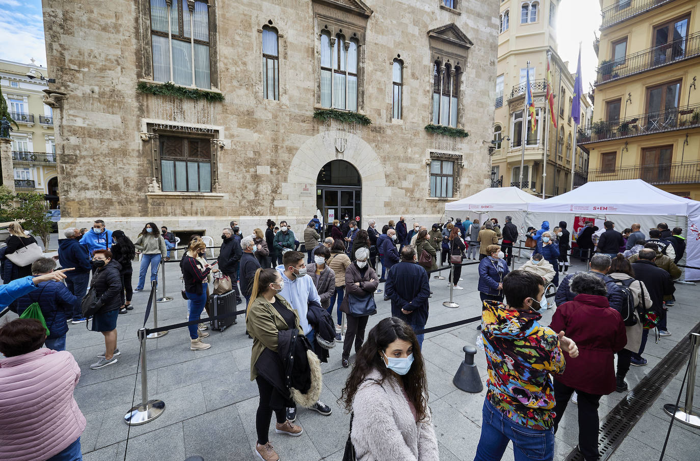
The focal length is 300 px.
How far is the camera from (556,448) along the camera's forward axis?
3211 millimetres

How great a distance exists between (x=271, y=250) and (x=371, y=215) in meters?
7.12

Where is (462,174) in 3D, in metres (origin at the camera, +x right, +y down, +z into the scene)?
(7.10, -3.53, 18.98)

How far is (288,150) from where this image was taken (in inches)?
558

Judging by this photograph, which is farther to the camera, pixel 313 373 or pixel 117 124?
pixel 117 124

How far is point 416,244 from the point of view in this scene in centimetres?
865

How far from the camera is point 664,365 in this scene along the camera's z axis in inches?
191

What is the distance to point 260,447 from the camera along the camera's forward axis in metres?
2.98

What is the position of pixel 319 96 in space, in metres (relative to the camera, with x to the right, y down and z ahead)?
(-1.47, -6.54, 14.67)

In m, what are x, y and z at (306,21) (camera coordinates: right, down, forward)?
(-2.00, -9.74, 14.03)

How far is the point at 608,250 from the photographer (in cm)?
963

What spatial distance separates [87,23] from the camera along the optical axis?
35.1 ft

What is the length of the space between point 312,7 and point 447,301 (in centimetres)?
1438

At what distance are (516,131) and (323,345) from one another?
3214cm

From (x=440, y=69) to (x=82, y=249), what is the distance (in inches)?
737

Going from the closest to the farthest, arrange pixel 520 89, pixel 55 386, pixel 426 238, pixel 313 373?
pixel 55 386 < pixel 313 373 < pixel 426 238 < pixel 520 89

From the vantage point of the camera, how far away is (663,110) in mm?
19625

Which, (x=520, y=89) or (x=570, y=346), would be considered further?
(x=520, y=89)

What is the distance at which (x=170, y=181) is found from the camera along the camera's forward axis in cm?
1240

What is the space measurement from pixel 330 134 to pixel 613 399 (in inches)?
546

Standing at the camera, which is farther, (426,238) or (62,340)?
(426,238)

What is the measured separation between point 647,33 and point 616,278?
26774mm

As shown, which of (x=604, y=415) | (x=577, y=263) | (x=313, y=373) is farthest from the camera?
(x=577, y=263)
